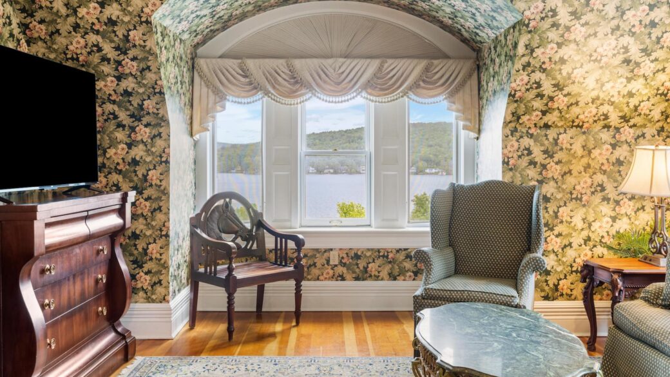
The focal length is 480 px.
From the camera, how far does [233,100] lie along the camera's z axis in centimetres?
396

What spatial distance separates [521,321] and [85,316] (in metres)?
2.29

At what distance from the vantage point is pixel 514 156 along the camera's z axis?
3443 mm

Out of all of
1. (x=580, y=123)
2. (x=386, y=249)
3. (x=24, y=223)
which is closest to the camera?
(x=24, y=223)

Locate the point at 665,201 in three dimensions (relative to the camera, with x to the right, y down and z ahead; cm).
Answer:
(227, 9, 329)

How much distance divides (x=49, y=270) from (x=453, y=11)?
3.12 metres

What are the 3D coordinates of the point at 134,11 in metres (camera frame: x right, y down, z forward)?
(-1.30, -1.14, 3.08)

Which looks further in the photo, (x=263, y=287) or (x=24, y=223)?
(x=263, y=287)

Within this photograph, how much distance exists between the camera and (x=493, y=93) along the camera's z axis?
12.0 ft

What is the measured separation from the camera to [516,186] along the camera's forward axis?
3.29 metres

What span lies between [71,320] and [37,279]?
1.27ft

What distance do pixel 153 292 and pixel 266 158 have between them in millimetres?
1414

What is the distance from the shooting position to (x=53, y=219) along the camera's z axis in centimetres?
223

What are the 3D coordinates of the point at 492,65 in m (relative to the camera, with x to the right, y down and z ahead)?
(1.21, -0.95, 3.67)

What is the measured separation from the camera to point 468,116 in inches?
155

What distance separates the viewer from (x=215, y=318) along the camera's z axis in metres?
3.86

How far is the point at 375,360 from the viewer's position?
9.70 ft

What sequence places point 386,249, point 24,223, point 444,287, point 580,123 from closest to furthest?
point 24,223 → point 444,287 → point 580,123 → point 386,249

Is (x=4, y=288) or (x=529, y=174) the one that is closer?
(x=4, y=288)

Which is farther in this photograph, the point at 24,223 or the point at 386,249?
the point at 386,249

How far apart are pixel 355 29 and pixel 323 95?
607mm

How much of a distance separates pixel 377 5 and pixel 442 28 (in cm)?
58

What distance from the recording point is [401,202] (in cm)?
416
